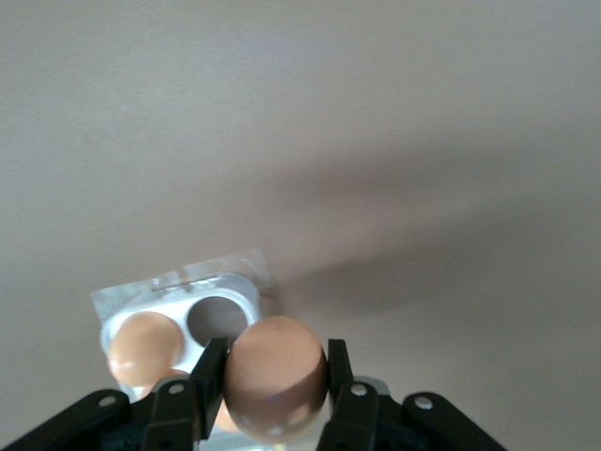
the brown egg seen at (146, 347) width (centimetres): 3.9
